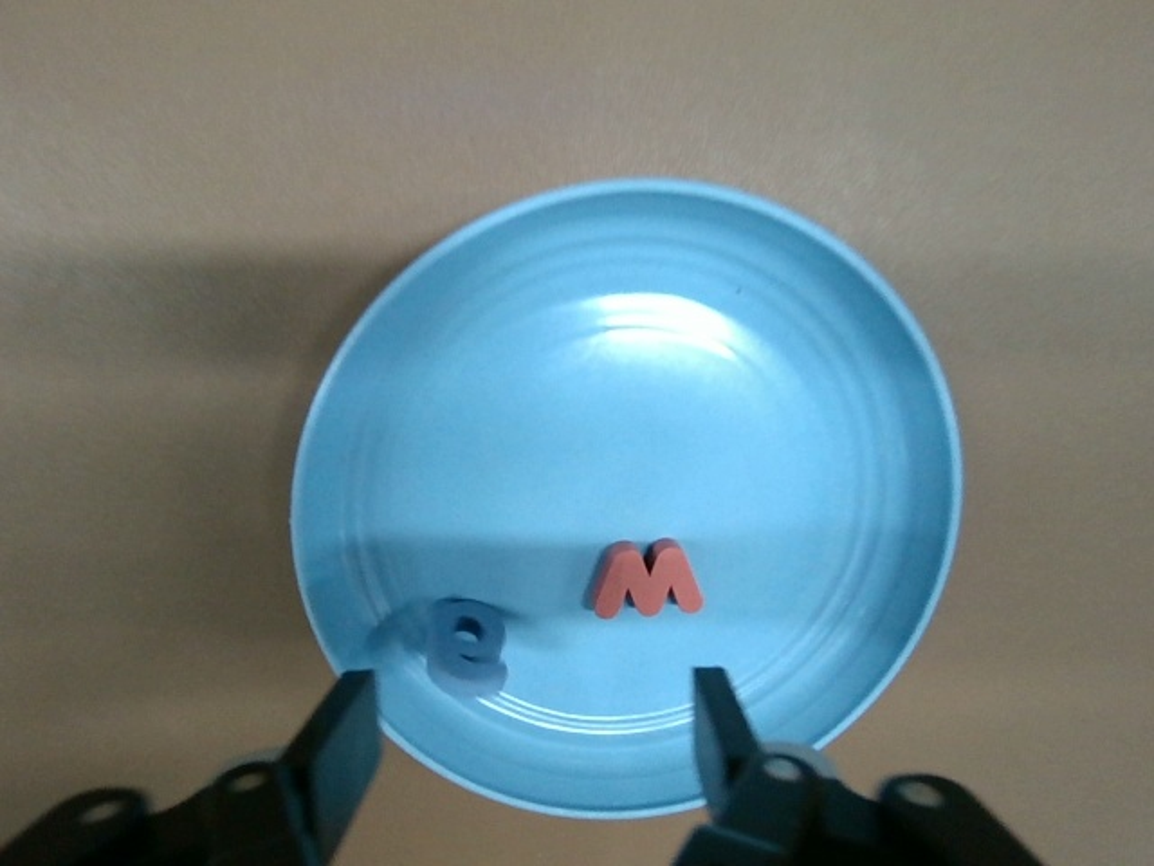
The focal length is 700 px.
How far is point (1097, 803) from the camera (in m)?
0.277
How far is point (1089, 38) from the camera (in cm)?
20.8
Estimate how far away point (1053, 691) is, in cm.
26.2
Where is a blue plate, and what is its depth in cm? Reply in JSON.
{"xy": [639, 361], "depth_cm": 21.2}
